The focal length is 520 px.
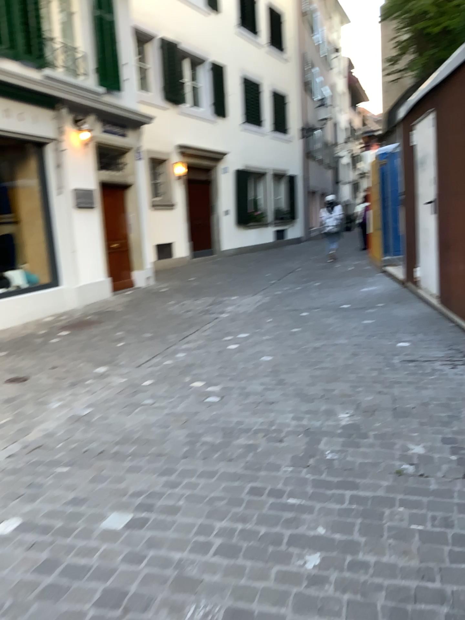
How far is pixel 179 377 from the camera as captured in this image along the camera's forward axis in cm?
422

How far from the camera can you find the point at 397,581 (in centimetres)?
173

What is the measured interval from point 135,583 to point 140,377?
2535 millimetres

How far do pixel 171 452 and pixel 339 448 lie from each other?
2.96 feet

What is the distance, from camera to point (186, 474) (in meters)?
2.59

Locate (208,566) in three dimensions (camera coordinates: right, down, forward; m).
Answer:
(-0.08, 0.95, 1.88)

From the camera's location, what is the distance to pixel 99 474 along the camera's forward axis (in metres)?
2.66

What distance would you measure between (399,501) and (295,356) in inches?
93.8

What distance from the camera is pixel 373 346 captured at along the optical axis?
459 cm

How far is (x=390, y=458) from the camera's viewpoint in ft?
8.40

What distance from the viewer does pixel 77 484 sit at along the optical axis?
258cm

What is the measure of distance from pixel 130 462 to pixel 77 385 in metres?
1.60

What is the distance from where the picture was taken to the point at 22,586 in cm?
186

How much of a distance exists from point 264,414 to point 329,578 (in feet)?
5.10

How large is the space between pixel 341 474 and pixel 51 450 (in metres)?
1.66

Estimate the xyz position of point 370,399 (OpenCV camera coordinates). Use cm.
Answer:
(90, 63, 337)

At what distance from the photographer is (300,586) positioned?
173 centimetres

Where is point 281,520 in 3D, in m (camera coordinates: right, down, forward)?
(0.20, 0.89, 2.12)
